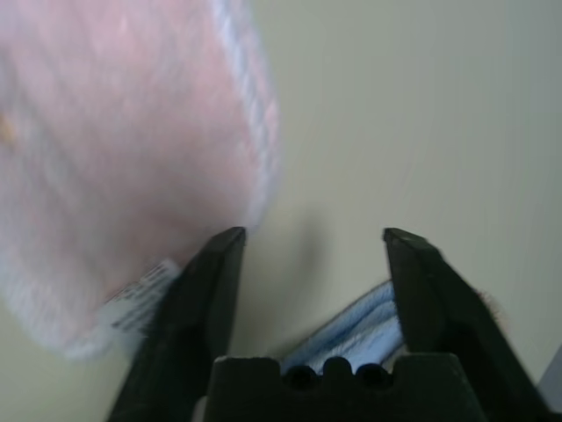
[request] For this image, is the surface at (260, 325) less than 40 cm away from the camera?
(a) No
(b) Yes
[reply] (b) Yes
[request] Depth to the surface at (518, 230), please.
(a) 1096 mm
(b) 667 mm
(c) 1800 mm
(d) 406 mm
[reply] (d) 406 mm
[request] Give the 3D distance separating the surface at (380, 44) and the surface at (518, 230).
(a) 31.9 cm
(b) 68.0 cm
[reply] (a) 31.9 cm
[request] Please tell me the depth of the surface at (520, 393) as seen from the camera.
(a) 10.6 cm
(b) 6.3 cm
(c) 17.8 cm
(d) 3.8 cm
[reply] (b) 6.3 cm
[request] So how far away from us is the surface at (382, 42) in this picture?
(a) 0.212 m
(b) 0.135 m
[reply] (a) 0.212 m
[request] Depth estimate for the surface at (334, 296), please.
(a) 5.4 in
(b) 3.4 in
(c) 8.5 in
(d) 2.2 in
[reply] (c) 8.5 in
